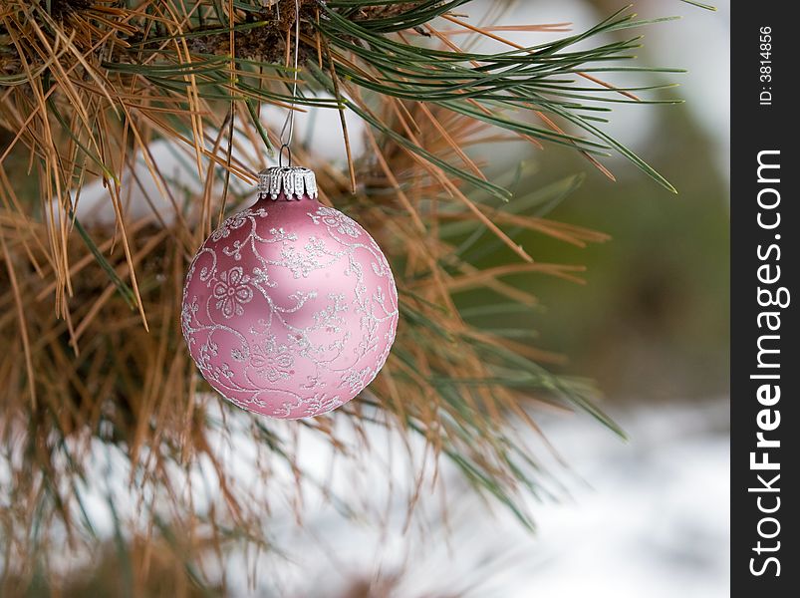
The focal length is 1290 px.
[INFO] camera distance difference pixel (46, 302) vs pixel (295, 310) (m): 0.140
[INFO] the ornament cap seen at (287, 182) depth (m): 0.415
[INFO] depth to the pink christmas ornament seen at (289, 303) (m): 0.399
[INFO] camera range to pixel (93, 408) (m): 0.534
